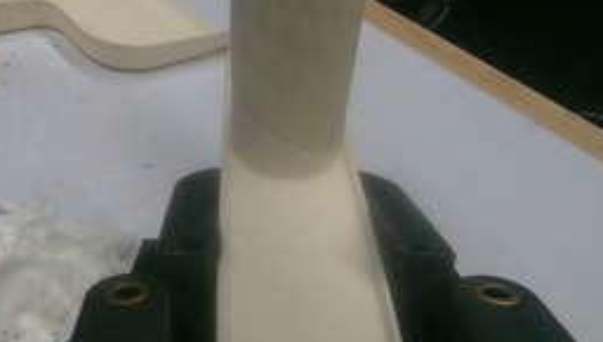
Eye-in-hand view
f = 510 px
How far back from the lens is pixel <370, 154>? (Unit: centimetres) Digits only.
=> 31.6
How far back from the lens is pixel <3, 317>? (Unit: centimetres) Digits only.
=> 17.3
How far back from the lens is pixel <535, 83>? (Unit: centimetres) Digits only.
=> 168.5
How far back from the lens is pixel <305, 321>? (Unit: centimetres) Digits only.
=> 7.8
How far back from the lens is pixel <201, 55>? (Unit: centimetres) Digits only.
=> 34.2
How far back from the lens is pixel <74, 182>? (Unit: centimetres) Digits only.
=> 23.1
